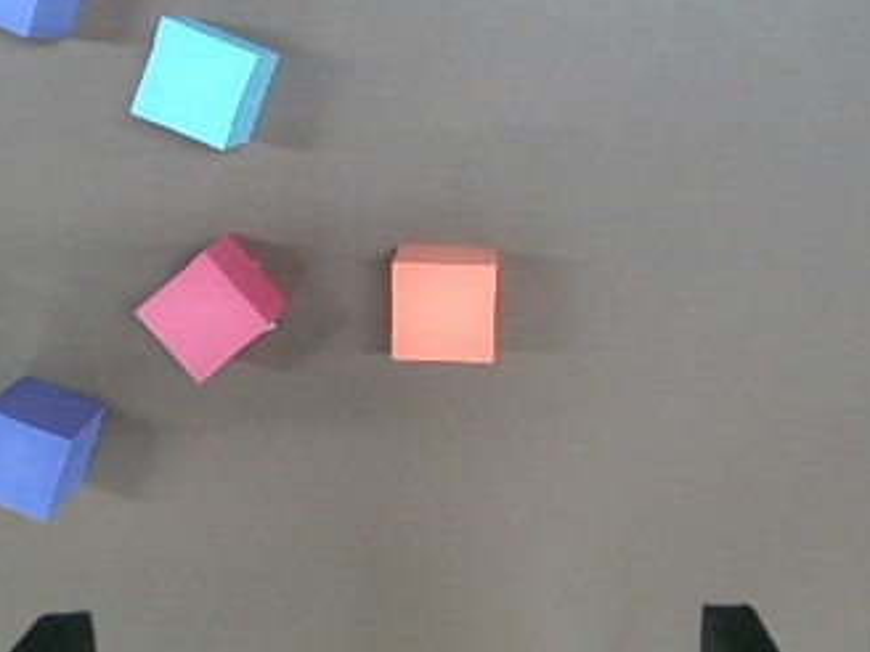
d(the light blue block located at x=205, y=83, the purple block located at x=33, y=441) (meters): 0.25
depth reading for the purple block located at x=33, y=441 (meters): 0.63
width across the light blue block located at x=205, y=83 (meters): 0.07
the light blue block located at x=205, y=83 z-depth (meters): 0.58
